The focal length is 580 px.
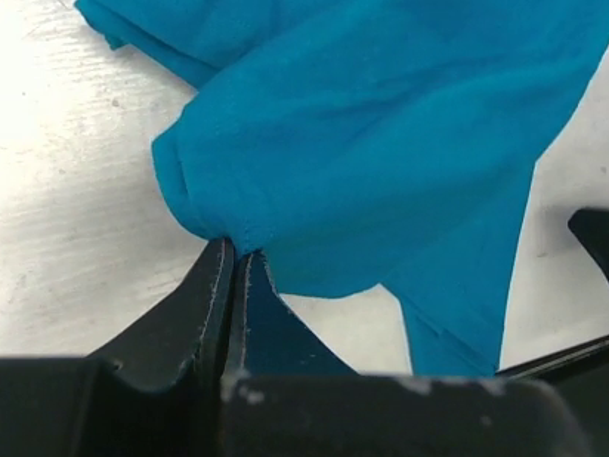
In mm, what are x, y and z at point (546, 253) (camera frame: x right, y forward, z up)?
(127, 319, -13)

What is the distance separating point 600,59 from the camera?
11.34 inches

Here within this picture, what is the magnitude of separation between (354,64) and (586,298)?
0.194 m

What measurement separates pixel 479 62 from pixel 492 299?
11.8cm

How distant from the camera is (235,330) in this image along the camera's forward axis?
0.091 meters

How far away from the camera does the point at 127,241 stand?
0.807 feet

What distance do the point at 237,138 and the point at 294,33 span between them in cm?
4.9

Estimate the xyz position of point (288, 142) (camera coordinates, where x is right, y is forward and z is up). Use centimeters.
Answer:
(-0.6, 23.2, 3.4)

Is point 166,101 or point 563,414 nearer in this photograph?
point 563,414

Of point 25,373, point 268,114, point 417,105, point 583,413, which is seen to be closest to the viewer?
point 25,373

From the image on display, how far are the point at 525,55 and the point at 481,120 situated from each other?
0.144ft

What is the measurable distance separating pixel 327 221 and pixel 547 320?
15.8 centimetres

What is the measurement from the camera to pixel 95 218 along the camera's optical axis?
0.240m

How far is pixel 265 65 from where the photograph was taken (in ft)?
0.736

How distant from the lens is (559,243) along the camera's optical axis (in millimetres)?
321

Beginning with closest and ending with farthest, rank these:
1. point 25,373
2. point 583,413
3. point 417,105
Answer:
point 25,373, point 417,105, point 583,413

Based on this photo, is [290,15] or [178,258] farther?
[178,258]

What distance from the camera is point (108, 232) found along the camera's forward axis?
24.3cm

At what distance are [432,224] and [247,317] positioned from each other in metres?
0.193

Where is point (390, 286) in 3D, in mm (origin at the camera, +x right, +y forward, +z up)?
(41, 286, -27)

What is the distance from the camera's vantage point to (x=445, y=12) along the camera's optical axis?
0.250 m

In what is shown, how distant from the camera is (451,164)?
0.838 feet

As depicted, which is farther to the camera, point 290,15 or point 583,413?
point 583,413
